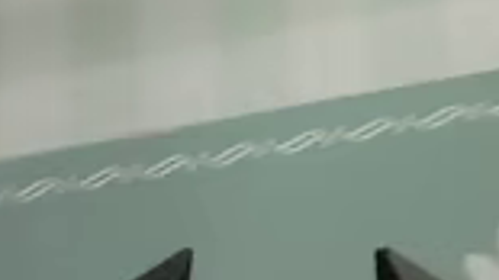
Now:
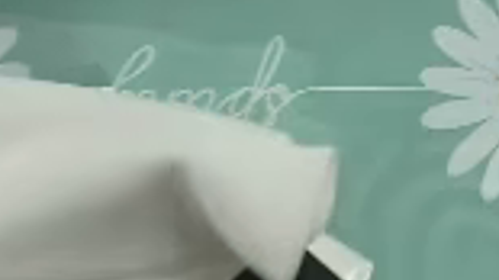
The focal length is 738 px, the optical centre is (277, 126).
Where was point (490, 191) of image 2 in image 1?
out of view
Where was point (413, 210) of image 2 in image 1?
out of view
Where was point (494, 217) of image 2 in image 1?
out of view
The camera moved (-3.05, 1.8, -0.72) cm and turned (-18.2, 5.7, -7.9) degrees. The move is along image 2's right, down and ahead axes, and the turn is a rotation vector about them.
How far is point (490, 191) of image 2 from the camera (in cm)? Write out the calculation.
Same point in image 1: out of view, so can't triangulate
Estimated depth ≈ 39.8 cm
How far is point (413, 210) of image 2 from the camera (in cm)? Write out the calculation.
Same point in image 1: out of view, so can't triangulate
Estimated depth ≈ 40.0 cm
